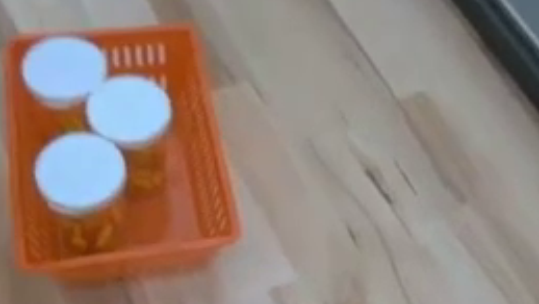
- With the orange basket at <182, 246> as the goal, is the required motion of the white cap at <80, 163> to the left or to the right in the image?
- right
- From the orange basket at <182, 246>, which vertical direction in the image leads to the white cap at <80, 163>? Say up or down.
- up
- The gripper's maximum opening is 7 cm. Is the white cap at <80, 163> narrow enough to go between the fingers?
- yes
